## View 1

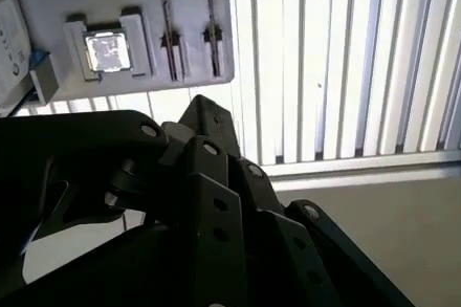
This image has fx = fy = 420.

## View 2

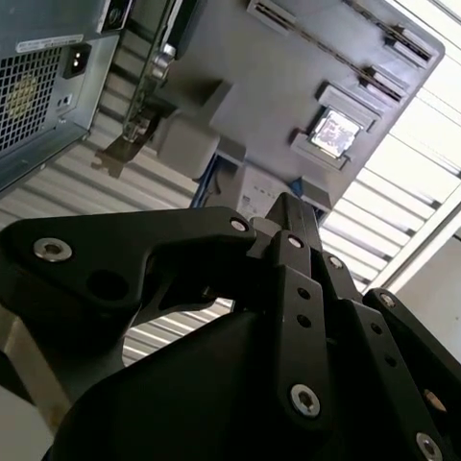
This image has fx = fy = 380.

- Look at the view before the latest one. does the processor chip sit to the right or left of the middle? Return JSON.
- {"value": "left"}
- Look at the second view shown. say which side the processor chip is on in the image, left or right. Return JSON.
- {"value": "right"}
